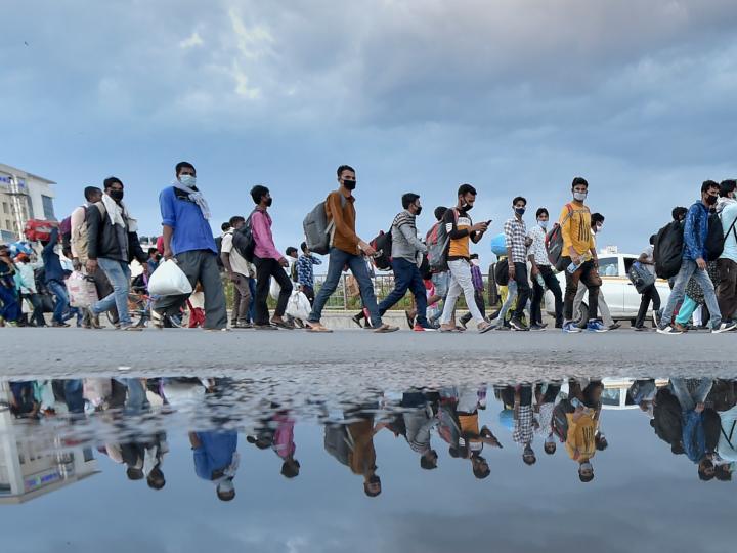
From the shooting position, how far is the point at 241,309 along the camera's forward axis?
30.3ft

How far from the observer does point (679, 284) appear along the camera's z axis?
26.1ft

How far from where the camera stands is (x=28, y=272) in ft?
39.8

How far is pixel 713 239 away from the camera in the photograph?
804cm

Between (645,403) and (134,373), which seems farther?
(134,373)

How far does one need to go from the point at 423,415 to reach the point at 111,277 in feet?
22.6

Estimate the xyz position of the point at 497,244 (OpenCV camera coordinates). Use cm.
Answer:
(207, -51, 979)

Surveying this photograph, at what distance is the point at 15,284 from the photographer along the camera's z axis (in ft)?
39.4

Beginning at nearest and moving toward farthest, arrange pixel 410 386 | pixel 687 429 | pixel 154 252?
pixel 687 429
pixel 410 386
pixel 154 252

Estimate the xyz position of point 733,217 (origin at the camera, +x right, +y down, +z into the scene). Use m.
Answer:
(4.83, -0.78, 8.12)

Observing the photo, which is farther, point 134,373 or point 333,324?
point 333,324

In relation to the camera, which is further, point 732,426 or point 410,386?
point 410,386

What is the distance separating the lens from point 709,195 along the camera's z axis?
757 centimetres

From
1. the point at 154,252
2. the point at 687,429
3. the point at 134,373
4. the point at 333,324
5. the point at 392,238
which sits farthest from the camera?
the point at 333,324

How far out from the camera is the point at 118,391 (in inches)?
111

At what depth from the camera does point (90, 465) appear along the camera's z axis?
1503mm

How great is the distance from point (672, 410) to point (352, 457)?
4.46 ft

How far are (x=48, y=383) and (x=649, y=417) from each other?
2.88 meters

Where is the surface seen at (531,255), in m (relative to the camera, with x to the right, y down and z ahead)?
(2.54, -0.33, 9.55)

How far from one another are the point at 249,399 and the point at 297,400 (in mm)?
202

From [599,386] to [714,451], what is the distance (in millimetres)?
1329

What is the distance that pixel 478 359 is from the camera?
4.30 meters

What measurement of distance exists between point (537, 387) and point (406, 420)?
107 centimetres
